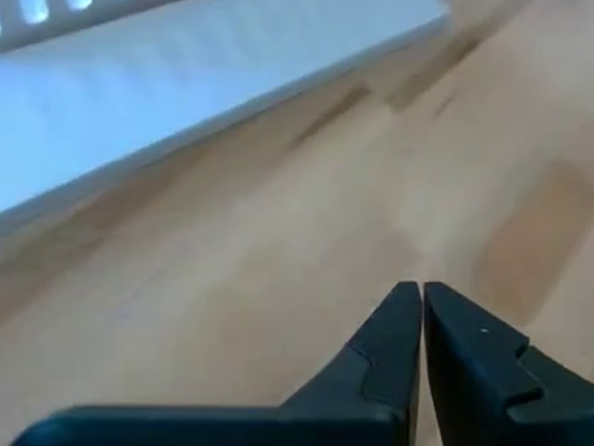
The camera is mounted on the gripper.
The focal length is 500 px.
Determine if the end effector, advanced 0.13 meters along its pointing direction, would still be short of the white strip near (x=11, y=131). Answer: no
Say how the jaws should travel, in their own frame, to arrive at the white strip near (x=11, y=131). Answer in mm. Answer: 121 millimeters to the left; 29 millimeters up; 54 millimeters forward
